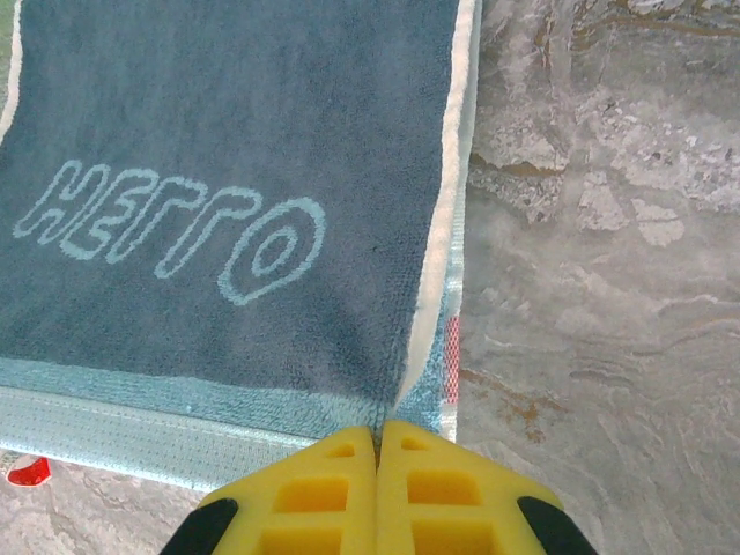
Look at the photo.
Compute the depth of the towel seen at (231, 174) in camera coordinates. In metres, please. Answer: roughly 0.183 metres
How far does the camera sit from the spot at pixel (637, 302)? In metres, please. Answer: roughly 0.135 metres
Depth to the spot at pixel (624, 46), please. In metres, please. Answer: roughly 0.149 metres
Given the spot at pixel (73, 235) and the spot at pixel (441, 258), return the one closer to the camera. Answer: the spot at pixel (441, 258)
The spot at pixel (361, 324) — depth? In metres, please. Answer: roughly 0.136 metres
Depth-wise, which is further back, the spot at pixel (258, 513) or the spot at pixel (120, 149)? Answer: the spot at pixel (120, 149)
